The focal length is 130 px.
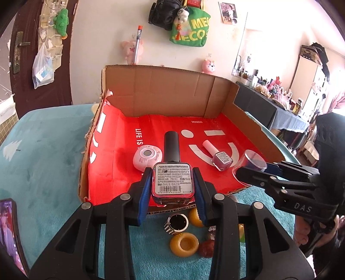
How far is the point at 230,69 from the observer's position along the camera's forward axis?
1.268 metres

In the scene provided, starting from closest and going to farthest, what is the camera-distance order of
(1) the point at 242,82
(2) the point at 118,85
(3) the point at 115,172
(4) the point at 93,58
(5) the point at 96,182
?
1. (5) the point at 96,182
2. (3) the point at 115,172
3. (2) the point at 118,85
4. (4) the point at 93,58
5. (1) the point at 242,82

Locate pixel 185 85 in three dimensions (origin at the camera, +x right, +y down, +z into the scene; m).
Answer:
(0.036, -0.137, 0.327)

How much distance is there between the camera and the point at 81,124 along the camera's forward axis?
281mm

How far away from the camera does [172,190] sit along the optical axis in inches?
3.79

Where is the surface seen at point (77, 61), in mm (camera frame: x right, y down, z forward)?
(-930, -748, 910)

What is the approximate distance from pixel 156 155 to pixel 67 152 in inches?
7.20

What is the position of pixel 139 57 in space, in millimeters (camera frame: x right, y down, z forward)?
(-279, -715, 1001)

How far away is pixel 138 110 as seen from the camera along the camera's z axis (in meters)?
0.335

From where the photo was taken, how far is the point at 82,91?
3.675 ft

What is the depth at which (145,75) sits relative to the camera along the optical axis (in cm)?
28.2

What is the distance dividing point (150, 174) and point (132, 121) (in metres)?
0.242

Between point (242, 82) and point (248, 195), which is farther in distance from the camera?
point (242, 82)

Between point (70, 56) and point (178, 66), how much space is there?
3.697ft

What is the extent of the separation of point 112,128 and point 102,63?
1152 millimetres

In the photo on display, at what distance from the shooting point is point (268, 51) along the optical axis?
1.128m

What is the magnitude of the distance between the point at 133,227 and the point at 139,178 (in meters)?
0.081

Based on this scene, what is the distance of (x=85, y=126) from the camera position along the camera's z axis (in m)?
0.278

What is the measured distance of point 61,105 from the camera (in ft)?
3.049

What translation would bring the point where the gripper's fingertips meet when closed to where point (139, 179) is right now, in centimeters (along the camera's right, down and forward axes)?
(-5.1, 3.2, 7.0)

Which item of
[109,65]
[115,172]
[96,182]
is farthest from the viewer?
[109,65]

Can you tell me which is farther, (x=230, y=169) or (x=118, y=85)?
(x=118, y=85)

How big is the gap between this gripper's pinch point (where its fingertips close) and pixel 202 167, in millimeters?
132

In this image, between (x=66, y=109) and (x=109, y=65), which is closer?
(x=109, y=65)

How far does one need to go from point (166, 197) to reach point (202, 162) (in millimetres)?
175

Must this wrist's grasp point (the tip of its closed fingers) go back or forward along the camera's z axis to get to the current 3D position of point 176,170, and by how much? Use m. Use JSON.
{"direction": "back", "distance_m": 0.022}

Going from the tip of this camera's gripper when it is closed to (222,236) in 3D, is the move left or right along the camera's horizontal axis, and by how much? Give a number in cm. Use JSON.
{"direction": "right", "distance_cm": 2.4}
